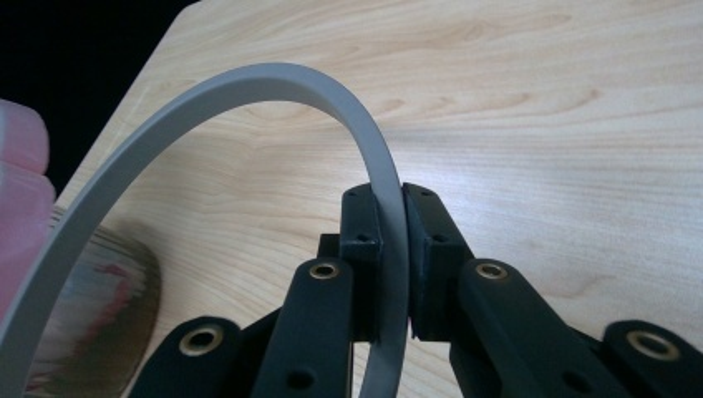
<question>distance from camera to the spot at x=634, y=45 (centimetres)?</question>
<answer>I'd say 18.6 centimetres.</answer>
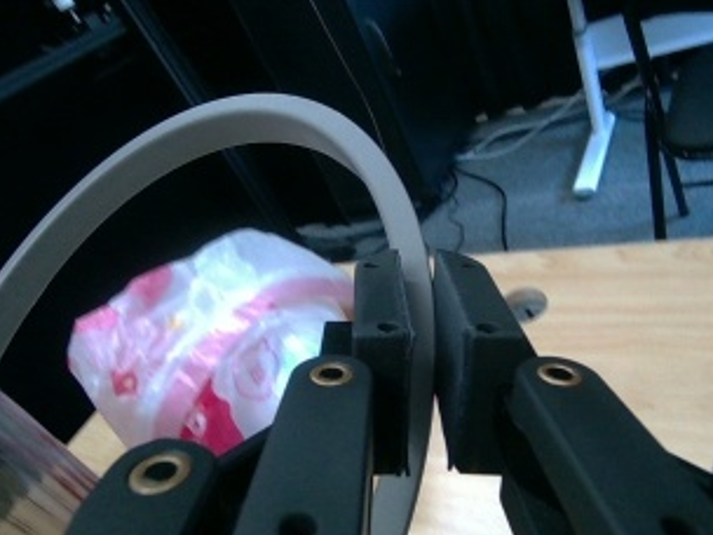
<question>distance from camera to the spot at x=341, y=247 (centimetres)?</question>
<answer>I'd say 192.9 centimetres.</answer>
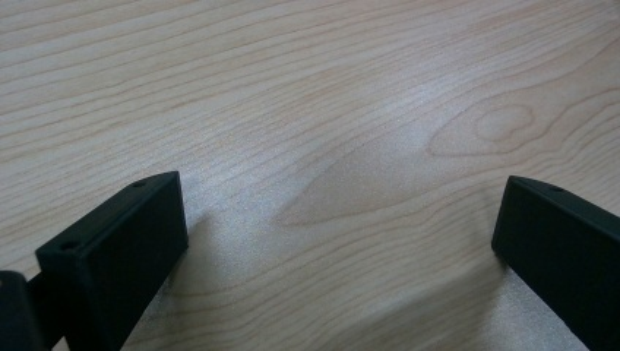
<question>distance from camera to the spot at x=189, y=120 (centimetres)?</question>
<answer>I'd say 11.6 centimetres.</answer>
